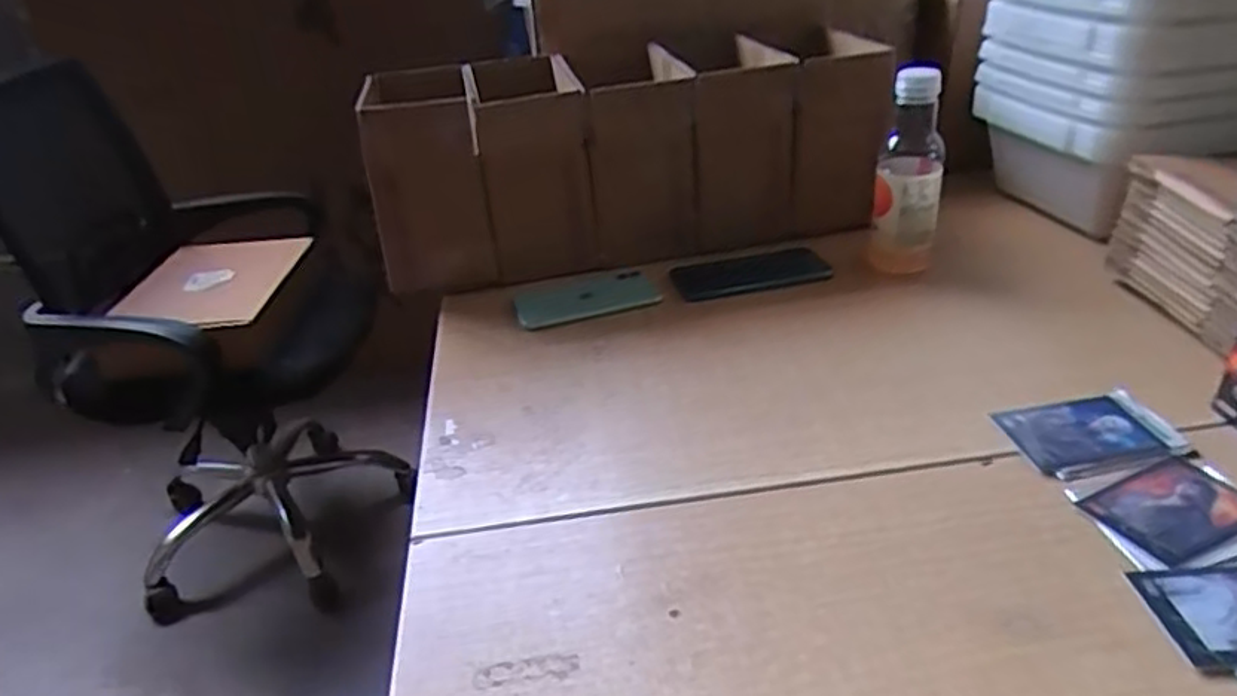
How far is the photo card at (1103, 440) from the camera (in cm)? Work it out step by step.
Edge pixels: (990, 415), (1192, 450)
Physical size across the view: about 15.0 cm
Apparent size = sqrt((1192 - 990)^2 + (450 - 415)^2) = 205 px
Focal length: about 830 px
Distance from the camera = focal length * physical size / apparent size = 830 * 15.0 / 205 = 60.7 cm
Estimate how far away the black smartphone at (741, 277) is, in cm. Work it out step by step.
Edge pixels: (673, 286), (825, 261)
Physical size across the view: about 16.3 cm
Apparent size = sqrt((825 - 673)^2 + (286 - 261)^2) = 154 px
Distance from the camera = focal length * physical size / apparent size = 830 * 16.3 / 154 = 87.9 cm
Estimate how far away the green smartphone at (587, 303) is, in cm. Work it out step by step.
Edge pixels: (514, 313), (654, 284)
Physical size across the view: about 14.9 cm
Apparent size = sqrt((654 - 514)^2 + (313 - 284)^2) = 143 px
Distance from the camera = focal length * physical size / apparent size = 830 * 14.9 / 143 = 86.5 cm
